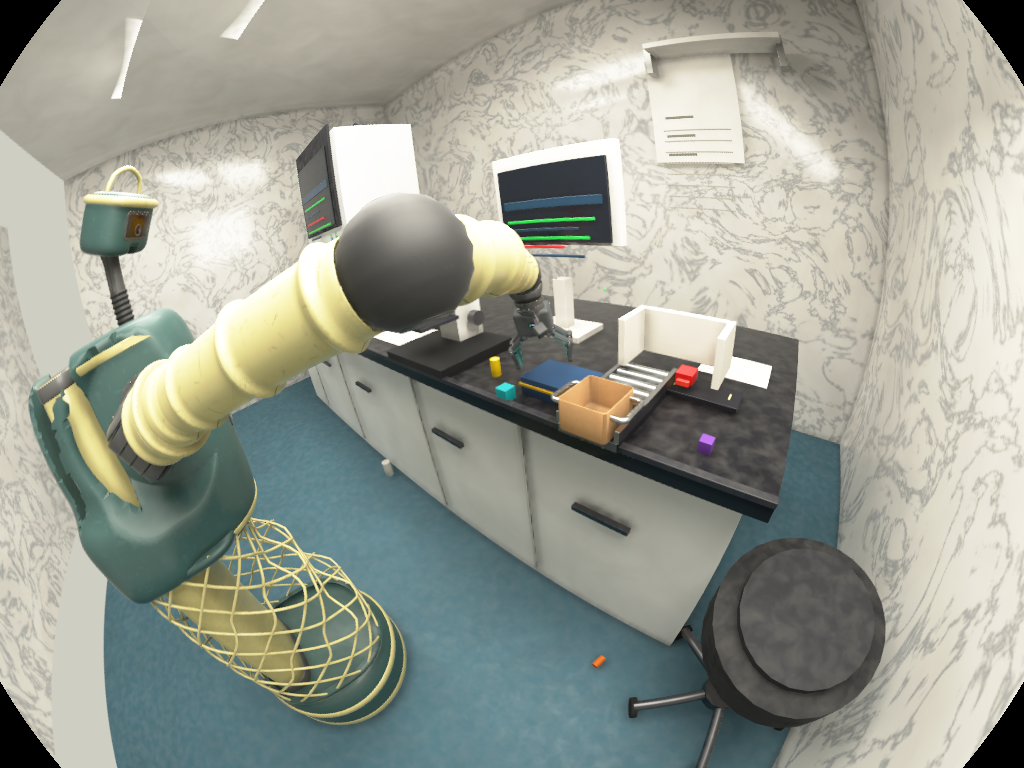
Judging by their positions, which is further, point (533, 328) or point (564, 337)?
point (564, 337)

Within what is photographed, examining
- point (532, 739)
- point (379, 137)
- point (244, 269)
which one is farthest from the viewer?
point (244, 269)

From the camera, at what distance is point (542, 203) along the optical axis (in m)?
1.07

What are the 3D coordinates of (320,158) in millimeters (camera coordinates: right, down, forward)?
(-1101, -1297, 1560)

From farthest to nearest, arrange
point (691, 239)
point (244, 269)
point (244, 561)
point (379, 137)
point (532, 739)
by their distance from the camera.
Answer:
point (244, 269), point (691, 239), point (379, 137), point (244, 561), point (532, 739)

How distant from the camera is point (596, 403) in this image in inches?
30.20

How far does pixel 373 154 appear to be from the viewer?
5.292 ft

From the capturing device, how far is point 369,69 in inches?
85.47

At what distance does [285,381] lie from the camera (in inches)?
11.94

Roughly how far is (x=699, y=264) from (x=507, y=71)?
7.056ft

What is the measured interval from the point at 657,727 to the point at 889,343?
1.86m

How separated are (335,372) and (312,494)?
83.3cm

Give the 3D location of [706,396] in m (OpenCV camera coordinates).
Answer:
(0.453, 0.029, 0.748)

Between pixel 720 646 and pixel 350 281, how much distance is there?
30.32 inches

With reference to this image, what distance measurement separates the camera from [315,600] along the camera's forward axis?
1.01 meters

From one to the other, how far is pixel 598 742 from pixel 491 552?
92.7 centimetres

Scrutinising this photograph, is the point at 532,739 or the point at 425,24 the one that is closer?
the point at 532,739

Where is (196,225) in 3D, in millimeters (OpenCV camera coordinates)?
(-3025, -1519, 2226)

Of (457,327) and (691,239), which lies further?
(691,239)

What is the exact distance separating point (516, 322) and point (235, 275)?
3.50 m

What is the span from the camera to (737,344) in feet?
3.40

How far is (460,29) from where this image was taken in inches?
70.63

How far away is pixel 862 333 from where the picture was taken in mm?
1313
